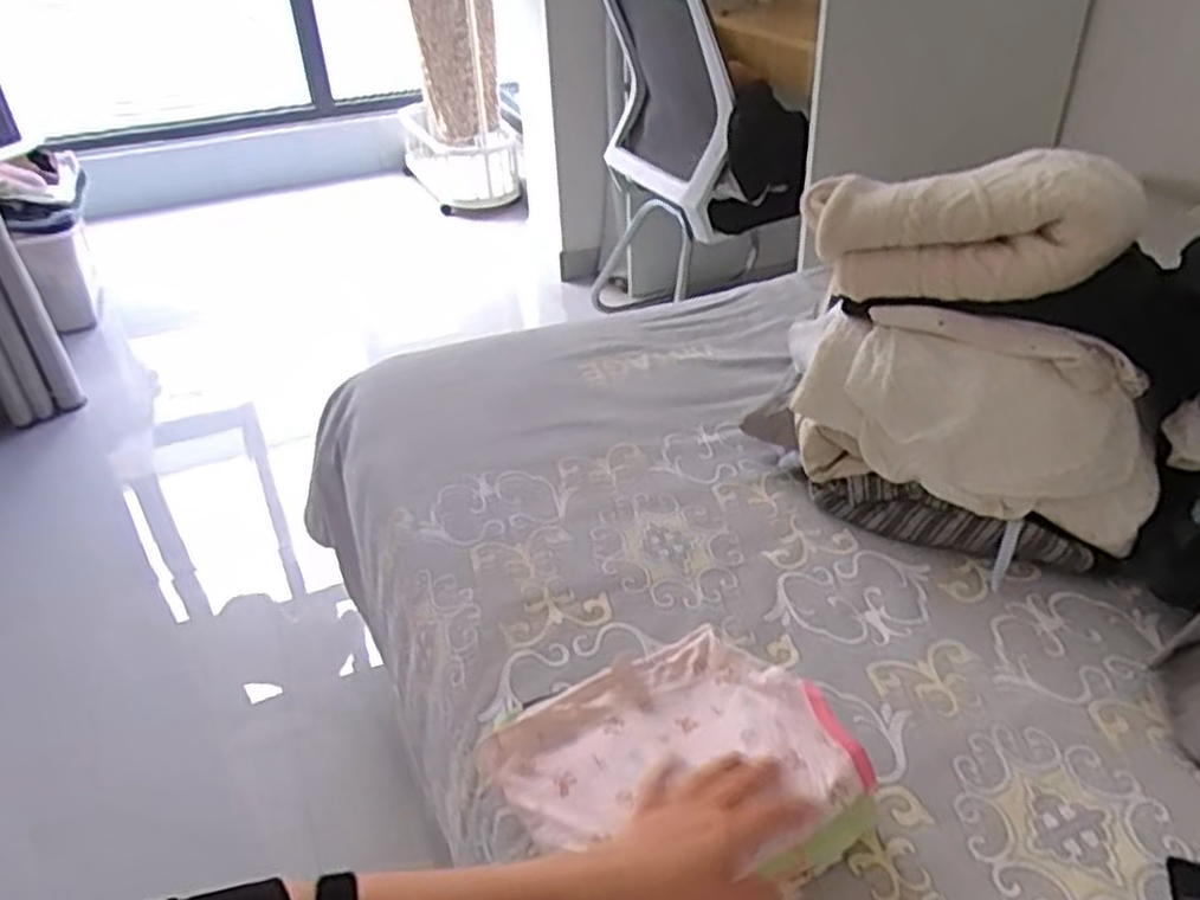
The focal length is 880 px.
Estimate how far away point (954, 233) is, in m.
0.80
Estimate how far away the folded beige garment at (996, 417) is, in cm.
87.8
